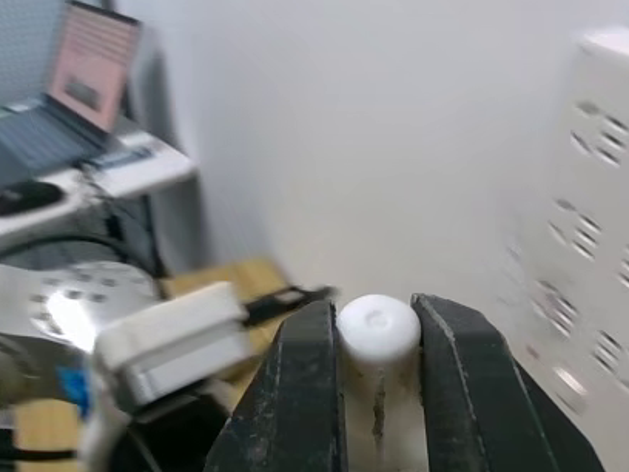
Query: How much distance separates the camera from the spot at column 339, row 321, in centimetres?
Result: 9.5
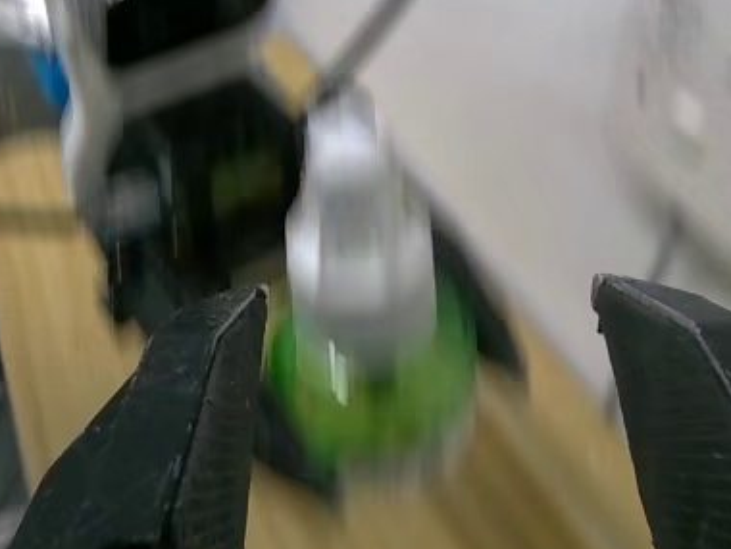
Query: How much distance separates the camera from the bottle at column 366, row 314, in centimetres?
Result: 14.0
